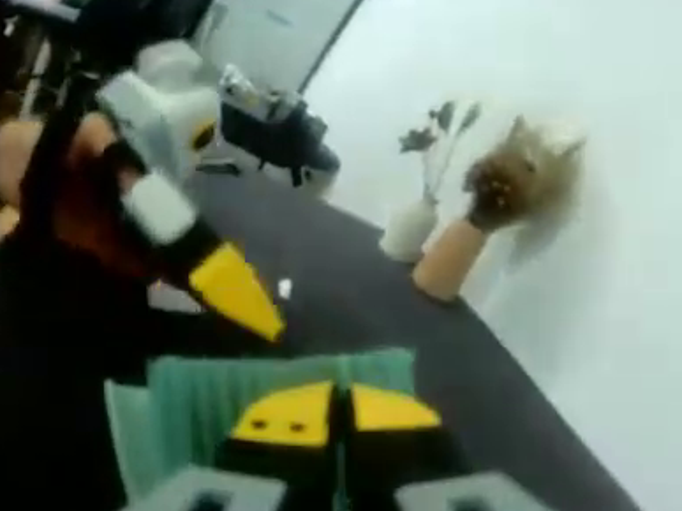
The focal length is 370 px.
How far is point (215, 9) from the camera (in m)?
2.159
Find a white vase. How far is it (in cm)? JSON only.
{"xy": [409, 228], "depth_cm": 67.7}
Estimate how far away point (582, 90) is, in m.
0.612
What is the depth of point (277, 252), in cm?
43.9
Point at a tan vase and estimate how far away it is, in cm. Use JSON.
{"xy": [448, 259], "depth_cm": 58.9}
